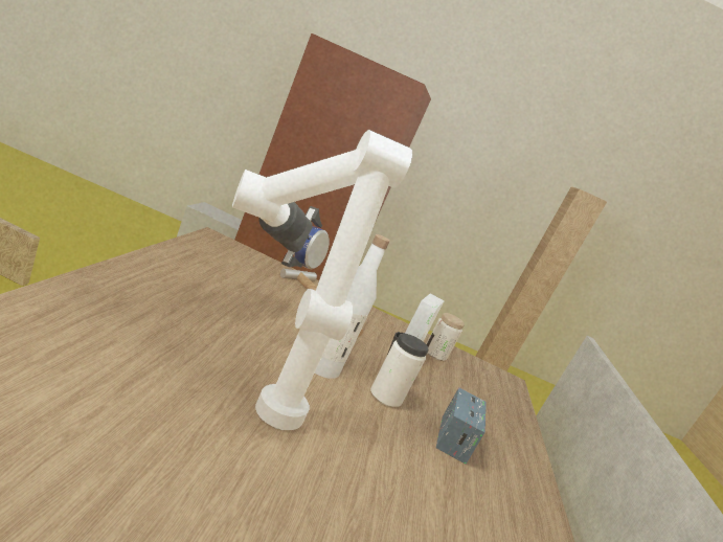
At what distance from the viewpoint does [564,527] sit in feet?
3.027

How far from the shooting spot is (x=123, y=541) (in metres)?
0.551

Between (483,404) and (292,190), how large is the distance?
58.3 centimetres

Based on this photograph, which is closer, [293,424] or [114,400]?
[114,400]

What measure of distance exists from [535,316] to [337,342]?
1.698m

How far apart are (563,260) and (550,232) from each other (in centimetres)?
14.1

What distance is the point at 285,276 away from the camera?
144.9 centimetres

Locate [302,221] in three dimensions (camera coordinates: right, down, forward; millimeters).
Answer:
(-106, -89, 947)

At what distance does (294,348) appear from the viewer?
32.37 inches

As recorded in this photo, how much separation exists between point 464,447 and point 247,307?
1.838 ft

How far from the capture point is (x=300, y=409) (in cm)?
84.9

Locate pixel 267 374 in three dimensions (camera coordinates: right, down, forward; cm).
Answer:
(-17.6, 19.2, 97.2)

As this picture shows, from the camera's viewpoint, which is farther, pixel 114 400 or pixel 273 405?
pixel 273 405

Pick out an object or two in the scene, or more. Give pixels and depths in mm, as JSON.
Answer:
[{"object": "box", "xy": [461, 426], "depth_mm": 963}, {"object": "jar", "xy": [399, 370], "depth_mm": 1023}, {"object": "can", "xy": [313, 249], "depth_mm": 1055}]

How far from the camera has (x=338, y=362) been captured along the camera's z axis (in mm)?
1047

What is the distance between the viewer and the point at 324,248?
109.7 centimetres

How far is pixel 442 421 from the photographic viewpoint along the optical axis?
1.078 metres
